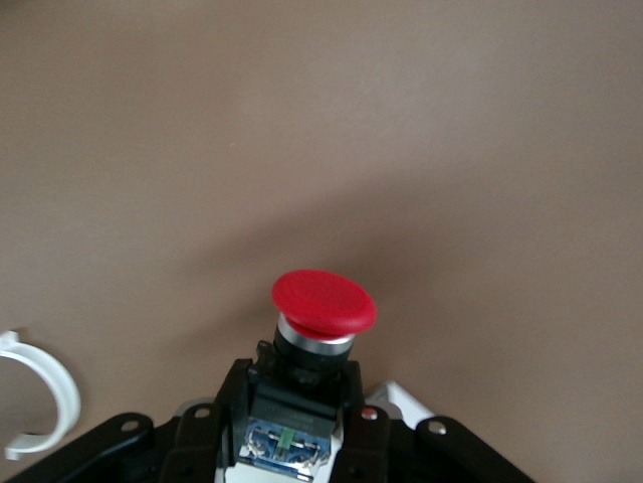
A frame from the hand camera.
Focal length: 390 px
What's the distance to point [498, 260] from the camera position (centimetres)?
I'd say 43 cm.

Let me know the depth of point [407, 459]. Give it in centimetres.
10 cm.

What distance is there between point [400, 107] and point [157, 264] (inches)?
Roughly 13 in.

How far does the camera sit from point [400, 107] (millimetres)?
It's about 406 mm away.

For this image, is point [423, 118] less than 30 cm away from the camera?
No

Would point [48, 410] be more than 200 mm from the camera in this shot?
Yes

